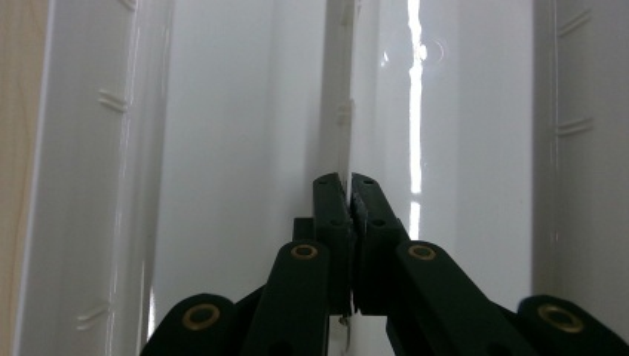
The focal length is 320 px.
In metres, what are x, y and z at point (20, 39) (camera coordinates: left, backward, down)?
(0.212, -0.231, -0.100)

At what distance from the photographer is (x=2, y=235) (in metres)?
0.22

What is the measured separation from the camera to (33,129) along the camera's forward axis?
0.744 ft

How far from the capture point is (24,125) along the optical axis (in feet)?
0.74

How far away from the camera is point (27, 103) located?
228 mm

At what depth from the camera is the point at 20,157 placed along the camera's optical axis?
22.5cm

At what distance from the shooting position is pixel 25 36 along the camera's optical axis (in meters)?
0.23

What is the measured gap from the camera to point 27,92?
0.23 meters

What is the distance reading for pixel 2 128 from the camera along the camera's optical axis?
226 millimetres

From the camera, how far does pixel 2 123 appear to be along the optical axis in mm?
227
